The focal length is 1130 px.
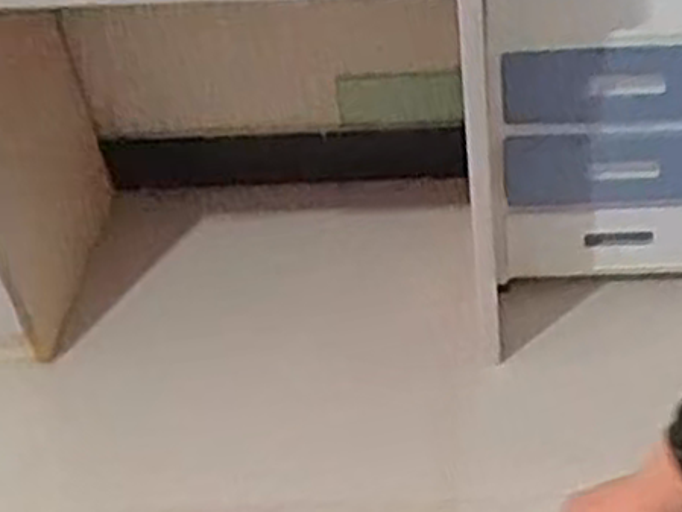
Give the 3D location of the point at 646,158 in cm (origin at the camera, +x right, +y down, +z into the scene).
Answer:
(37.3, -11.8, 134.6)

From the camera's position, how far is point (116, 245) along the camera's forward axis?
1.69m

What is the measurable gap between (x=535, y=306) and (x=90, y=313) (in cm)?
64.1

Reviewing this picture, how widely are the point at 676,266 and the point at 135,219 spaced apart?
766 mm

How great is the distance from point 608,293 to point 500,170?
0.25 m

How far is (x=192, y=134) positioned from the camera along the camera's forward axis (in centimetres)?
163.2

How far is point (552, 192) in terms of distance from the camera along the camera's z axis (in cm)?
137.4

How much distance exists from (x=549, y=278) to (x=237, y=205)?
0.48 metres

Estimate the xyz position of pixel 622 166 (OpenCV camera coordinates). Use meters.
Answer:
(0.345, -0.109, 1.354)

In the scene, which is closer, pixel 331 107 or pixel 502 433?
pixel 502 433

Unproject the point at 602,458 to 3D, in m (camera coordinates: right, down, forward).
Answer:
(0.318, 0.246, 1.362)

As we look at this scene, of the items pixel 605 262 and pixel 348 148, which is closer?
pixel 605 262

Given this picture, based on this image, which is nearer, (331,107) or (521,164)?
(521,164)

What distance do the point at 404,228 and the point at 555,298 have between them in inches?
11.13

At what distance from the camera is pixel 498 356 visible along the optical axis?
1.49 metres

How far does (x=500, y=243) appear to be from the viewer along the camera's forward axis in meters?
1.41

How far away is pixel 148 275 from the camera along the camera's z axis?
1668 millimetres

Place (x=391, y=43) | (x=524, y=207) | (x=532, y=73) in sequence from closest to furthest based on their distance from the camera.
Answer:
(x=532, y=73) → (x=524, y=207) → (x=391, y=43)

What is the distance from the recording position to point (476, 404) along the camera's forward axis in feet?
4.67

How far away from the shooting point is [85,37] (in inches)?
57.47

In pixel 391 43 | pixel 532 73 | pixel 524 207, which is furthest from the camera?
pixel 391 43

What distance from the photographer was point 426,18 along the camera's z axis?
4.923 feet

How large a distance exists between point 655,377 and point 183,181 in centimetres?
72.2
